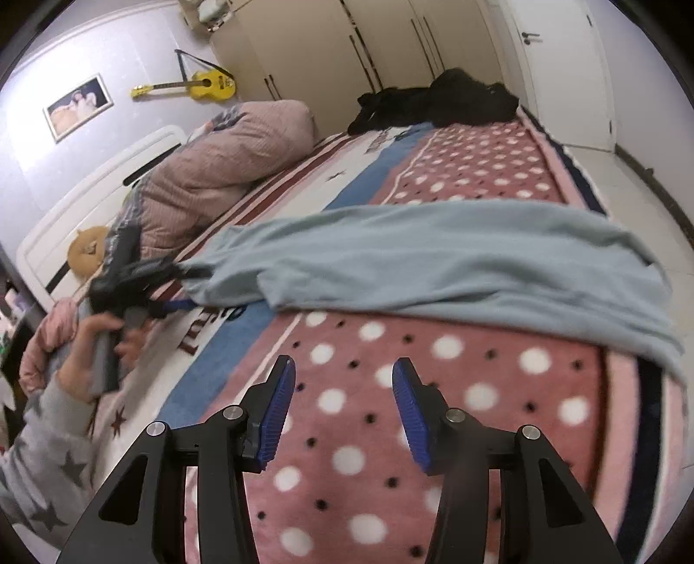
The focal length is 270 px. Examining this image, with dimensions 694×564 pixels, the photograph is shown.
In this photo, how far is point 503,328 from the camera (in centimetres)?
15.4

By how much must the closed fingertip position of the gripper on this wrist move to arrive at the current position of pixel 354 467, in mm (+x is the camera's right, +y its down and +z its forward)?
(7, 61, 1)

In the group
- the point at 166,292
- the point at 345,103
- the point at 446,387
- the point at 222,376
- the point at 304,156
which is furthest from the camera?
the point at 345,103

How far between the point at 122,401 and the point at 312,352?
12.24 inches

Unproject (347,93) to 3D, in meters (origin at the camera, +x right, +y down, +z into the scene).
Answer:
(0.050, -1.450, 1.530)

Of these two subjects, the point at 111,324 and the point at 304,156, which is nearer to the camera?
the point at 111,324

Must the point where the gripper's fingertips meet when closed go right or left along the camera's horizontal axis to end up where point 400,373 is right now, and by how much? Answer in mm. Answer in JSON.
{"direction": "right", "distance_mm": 24}

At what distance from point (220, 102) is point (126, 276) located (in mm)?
2439

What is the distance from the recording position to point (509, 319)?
15.4 centimetres

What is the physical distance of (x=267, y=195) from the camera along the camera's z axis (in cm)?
67.2

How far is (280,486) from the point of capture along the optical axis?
13.4cm

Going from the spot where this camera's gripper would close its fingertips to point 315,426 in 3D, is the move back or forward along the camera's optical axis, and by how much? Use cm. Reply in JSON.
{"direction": "forward", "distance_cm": 3.0}

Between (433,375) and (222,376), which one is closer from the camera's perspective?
(433,375)

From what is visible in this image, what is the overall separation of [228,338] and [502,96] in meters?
0.814

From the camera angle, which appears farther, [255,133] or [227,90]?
[227,90]

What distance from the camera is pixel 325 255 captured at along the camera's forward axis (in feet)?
0.925

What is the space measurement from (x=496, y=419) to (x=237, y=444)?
0.418 feet

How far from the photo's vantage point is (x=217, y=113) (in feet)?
5.804

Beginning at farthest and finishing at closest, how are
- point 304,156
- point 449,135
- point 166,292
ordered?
point 304,156
point 449,135
point 166,292

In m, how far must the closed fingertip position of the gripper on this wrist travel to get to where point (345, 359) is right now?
0.063

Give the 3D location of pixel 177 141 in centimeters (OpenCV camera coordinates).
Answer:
(-118.9, -112.1, 144.6)

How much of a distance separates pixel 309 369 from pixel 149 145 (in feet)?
6.617

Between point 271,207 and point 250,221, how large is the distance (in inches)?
2.29

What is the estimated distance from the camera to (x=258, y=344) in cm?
24.3

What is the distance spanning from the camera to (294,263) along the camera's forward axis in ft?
0.910

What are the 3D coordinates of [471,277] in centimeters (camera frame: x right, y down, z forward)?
(9.8, -1.3, 18.4)

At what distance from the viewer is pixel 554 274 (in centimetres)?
15.2
